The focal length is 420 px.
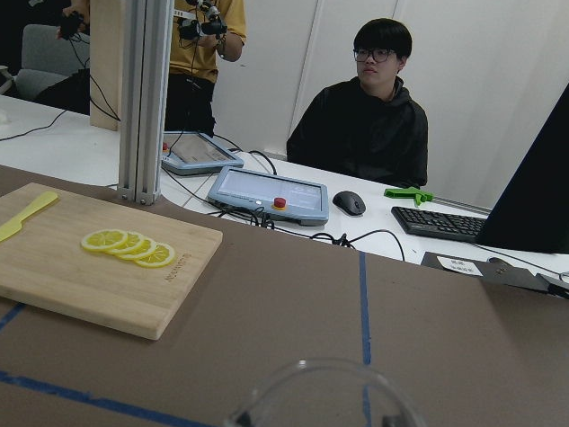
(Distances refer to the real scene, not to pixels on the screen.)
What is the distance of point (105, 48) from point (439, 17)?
5.935 feet

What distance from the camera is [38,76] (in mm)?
2277

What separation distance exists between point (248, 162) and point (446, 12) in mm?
1663

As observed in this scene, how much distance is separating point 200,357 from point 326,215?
24.01 inches

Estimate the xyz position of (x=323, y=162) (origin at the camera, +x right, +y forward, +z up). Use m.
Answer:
(0.153, 1.645, 0.203)

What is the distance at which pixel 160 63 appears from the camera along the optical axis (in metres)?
0.617

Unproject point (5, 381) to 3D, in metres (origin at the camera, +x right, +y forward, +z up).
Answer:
(-0.254, 0.379, -0.154)

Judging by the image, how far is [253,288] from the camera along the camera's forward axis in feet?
1.887

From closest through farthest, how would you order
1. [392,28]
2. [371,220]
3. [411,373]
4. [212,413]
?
[212,413] < [411,373] < [371,220] < [392,28]

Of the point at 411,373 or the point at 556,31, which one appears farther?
the point at 556,31

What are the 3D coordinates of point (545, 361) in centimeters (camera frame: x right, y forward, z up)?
(35.0, 55.6, -20.0)

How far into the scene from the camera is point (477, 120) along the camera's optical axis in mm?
2469

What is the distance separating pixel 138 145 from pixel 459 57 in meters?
2.207

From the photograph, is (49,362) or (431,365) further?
(431,365)

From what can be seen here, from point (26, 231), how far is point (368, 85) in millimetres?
1268

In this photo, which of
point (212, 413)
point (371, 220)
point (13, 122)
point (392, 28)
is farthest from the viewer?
point (392, 28)

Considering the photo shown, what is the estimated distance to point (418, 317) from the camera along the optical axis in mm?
591

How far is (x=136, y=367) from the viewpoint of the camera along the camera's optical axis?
42.2cm

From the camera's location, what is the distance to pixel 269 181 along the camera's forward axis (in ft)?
3.742

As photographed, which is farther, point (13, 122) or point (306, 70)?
point (306, 70)

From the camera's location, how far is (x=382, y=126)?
1.559 meters

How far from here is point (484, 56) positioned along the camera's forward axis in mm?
2320

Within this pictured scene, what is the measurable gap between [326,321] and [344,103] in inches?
46.86
